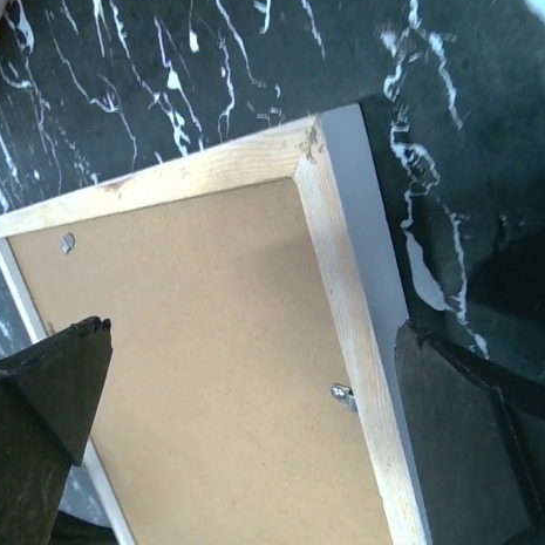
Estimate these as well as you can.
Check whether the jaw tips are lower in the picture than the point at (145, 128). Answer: yes
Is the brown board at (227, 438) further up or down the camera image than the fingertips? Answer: down
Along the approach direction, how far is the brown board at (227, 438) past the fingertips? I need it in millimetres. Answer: 21
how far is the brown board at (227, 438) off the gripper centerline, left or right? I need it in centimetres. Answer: 1.7 left
